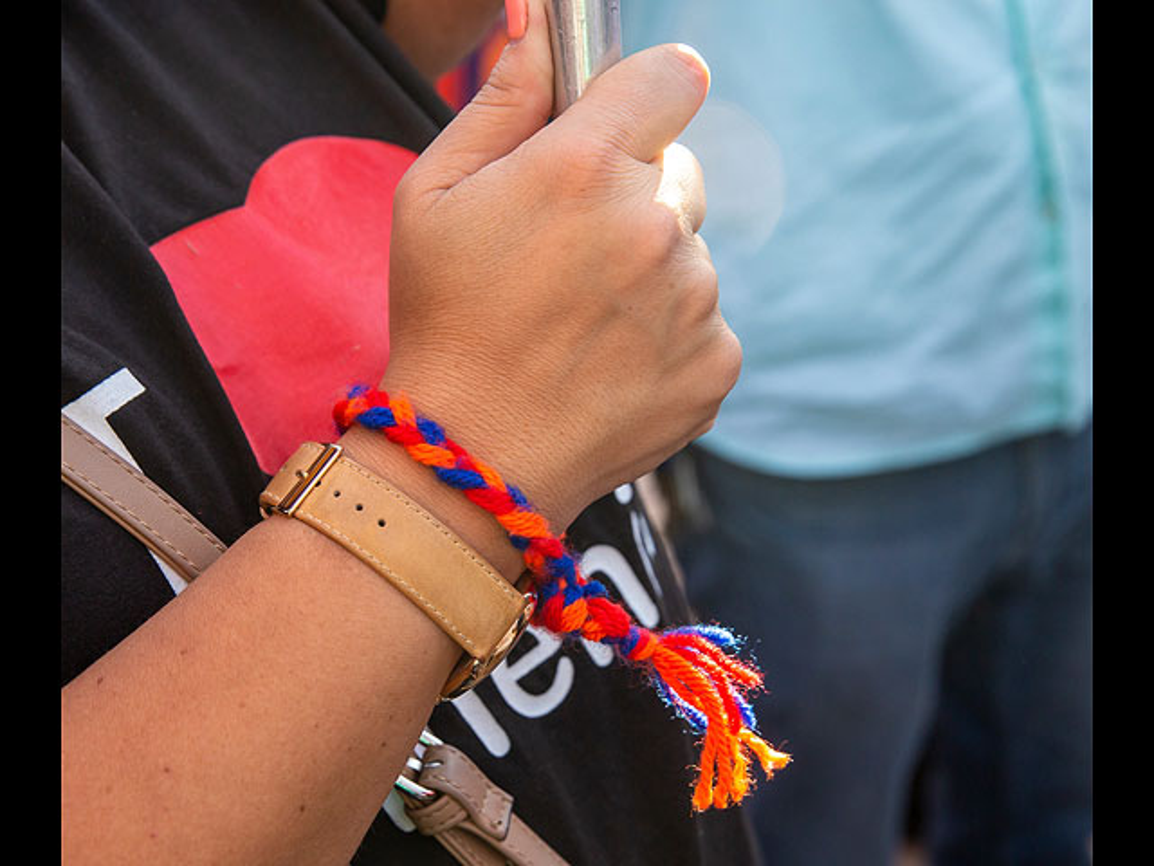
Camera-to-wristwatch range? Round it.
Around 0.36 meters.

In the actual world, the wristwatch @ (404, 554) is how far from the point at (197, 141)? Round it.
Around 0.16 meters.

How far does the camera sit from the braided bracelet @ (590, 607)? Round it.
Around 0.41 meters.

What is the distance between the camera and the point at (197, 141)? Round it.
Around 0.45 meters.

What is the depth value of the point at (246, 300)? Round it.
Around 0.43 meters.

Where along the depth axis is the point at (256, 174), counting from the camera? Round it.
Around 0.46 meters.

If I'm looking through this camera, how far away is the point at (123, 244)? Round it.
Around 0.41 meters.

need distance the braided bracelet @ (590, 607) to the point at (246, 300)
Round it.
Around 0.12 meters.

